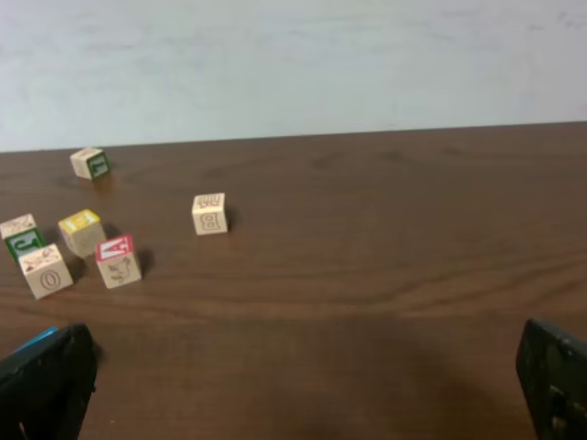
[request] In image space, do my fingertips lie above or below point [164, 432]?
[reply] Above.
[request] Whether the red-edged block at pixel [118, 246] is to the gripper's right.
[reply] No.
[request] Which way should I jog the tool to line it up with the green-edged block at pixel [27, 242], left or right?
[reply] left
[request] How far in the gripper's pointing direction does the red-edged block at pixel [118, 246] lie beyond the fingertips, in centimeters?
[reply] 24.3
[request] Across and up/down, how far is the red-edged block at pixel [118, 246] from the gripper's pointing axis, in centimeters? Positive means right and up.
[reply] [-15.4, -11.3]
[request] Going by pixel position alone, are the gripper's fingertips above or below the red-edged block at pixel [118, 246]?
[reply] Below.
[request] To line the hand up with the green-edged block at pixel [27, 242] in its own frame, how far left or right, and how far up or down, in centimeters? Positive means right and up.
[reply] [-25.7, -12.9]
